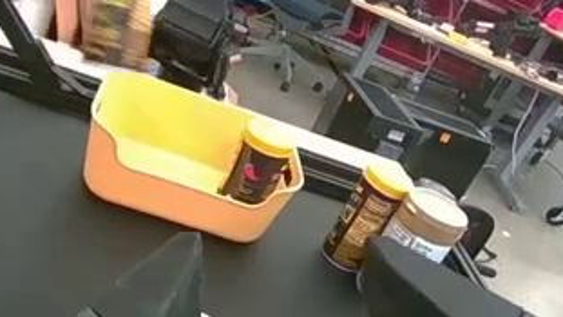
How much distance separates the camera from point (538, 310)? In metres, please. 2.681 m.
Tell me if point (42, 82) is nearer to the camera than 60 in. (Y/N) Y.
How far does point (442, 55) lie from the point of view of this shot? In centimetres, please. 477.4 cm.
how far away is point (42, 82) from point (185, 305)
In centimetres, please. 59.7 cm.
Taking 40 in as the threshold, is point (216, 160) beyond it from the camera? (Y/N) N.
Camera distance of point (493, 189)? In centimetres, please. 378.6 cm.
